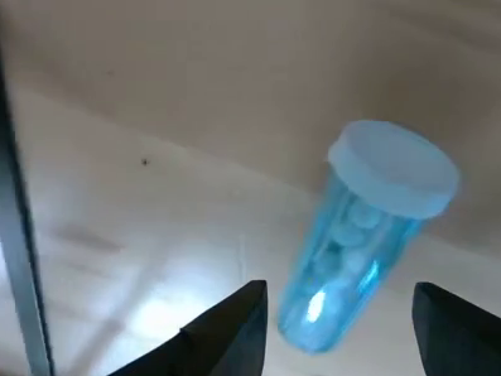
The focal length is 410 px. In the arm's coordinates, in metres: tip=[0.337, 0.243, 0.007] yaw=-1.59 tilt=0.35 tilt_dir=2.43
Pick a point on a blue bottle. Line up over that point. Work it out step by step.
Blue bottle: at (393, 182)
Going straight down, the gripper lands at: (348, 301)
Gap right in the image ≈ 0.008 m
Gap up in the image ≈ 0.044 m
Image right, in the arm's axes = (cos(yaw), sin(yaw)) = (cos(-1.59), sin(-1.59)) = (-0.019, -1.000)
Image up, in the arm's axes = (-sin(yaw), cos(yaw)) = (1.000, -0.019)
Move = gap right · image right + gap up · image up = 0.008 · (-0.019, -1.000) + 0.044 · (1.000, -0.019) = (0.044, -0.009) m
New position = tip + move = (0.337, 0.243) + (0.044, -0.009) = (0.381, 0.234) m
Distance to move = √(0.044² + (-0.009)²) = 0.045 m
Lined up before the move (within 0.02 m)? 0.045 ≥ 0.02, so no
